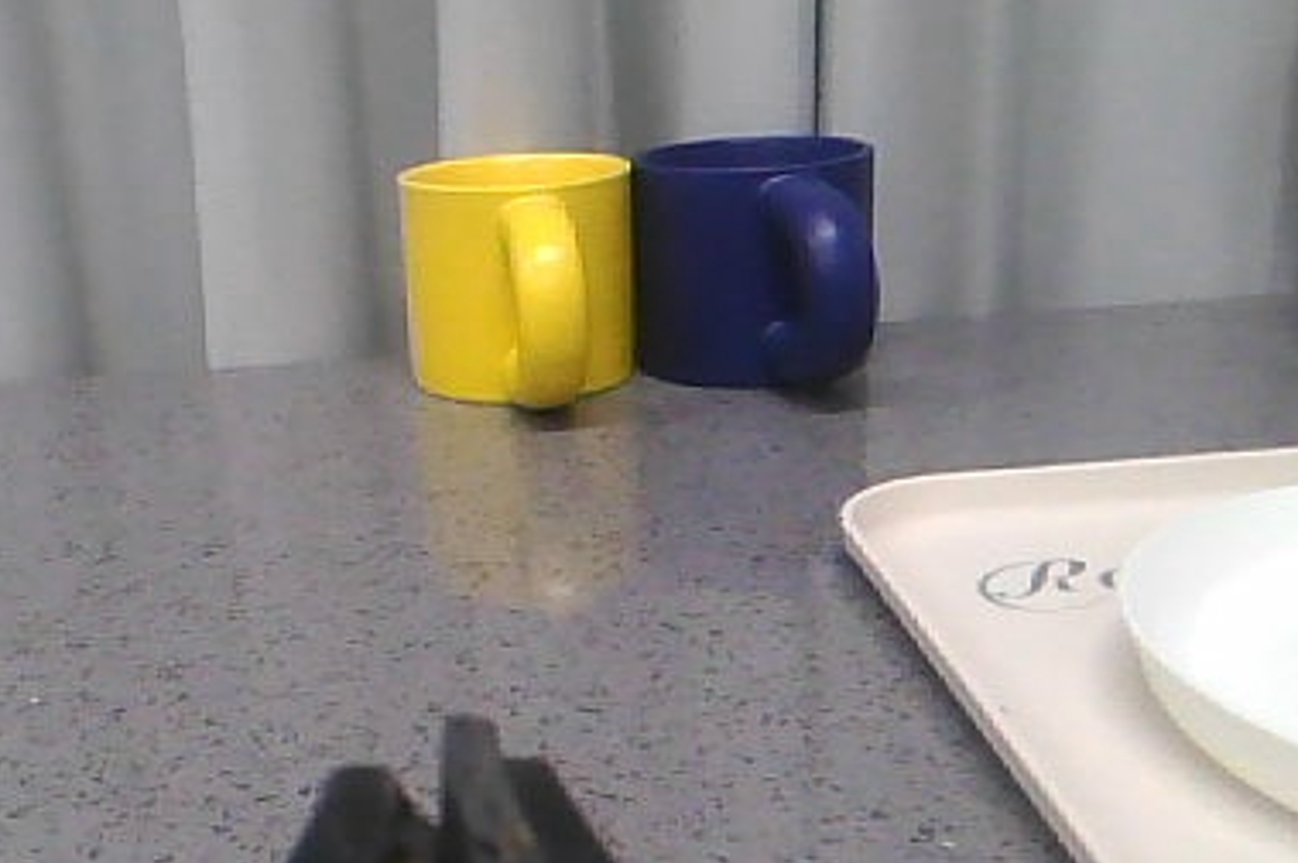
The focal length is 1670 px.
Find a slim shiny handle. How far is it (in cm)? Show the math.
Location: (546, 364)
Endpoints: (540, 196), (549, 404)
Size in pixels = sqrt((549 - 540)^2 + (404 - 196)^2) = 208 px
Physical size ≈ 7.4 cm
Distance from the camera = focal length * physical size / size in pixels = 1670 * 7.4 / 208 = 59.4 cm
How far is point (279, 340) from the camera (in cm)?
70.8
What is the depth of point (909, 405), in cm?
58.4
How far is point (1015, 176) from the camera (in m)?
0.693
